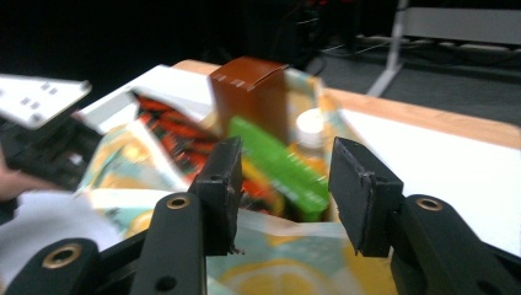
Query: If the photo were read like a map with north at the top, which of the green packet seen at x=295, y=181 or the white cap seen at x=310, y=119 would be further north?
Options: the green packet | the white cap
Result: the white cap
Query: Scanning the photo from top to bottom, which of the white cap seen at x=310, y=119 or the green packet seen at x=295, y=181 would you reach last?
Options: the white cap | the green packet
Result: the green packet
